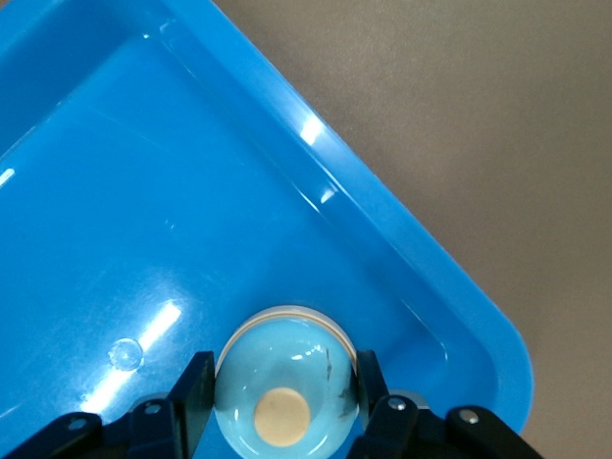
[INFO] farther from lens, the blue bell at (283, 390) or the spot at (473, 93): The spot at (473, 93)
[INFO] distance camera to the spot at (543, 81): 0.181 m
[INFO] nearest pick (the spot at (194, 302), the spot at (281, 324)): The spot at (281, 324)
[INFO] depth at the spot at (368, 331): 0.179 m
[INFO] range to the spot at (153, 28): 0.175 m
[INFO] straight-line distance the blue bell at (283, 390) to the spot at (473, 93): 0.159 m
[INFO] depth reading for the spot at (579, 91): 0.181 m
